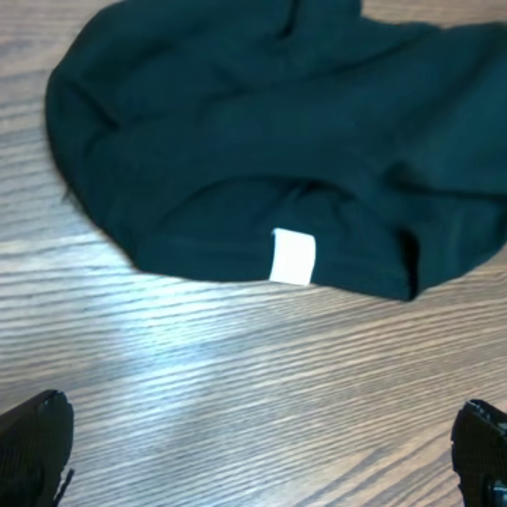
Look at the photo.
Toward the garment at (254, 117), the white label must move in the image in this vertical direction: up.
Direction to move the gripper sideways, away from the white label: left.
